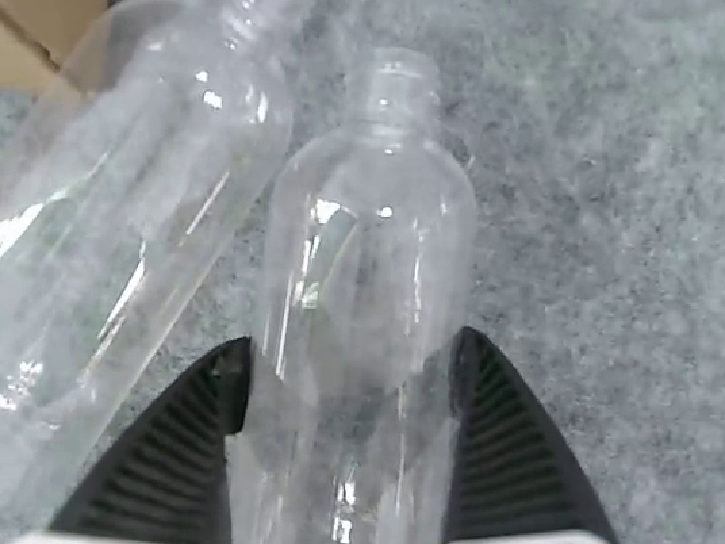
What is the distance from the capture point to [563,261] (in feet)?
0.47

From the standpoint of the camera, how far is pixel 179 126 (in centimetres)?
13.4

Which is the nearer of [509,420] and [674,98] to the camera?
[509,420]

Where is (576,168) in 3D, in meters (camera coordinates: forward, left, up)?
(0.143, -0.051, 0.024)

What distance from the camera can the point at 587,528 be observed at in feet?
0.27

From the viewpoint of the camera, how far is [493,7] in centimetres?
14.1

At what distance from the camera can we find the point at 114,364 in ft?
0.45

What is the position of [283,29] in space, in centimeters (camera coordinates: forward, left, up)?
(13.7, 1.8, 5.5)

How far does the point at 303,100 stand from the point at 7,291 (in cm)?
7.6

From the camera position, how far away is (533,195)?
0.14 meters

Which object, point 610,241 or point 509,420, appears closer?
point 509,420

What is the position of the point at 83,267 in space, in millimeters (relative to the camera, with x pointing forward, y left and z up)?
(133, 60, 1)

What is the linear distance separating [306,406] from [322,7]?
8.9 cm

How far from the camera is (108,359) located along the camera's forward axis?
135mm

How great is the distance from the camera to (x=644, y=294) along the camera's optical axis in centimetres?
14.5

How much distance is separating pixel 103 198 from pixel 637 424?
0.13 metres

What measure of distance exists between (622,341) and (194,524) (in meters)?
0.10

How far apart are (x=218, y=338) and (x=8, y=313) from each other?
4.4 centimetres

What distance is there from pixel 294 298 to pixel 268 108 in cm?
4.3

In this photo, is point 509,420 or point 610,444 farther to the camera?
point 610,444

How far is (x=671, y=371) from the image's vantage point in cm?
14.6
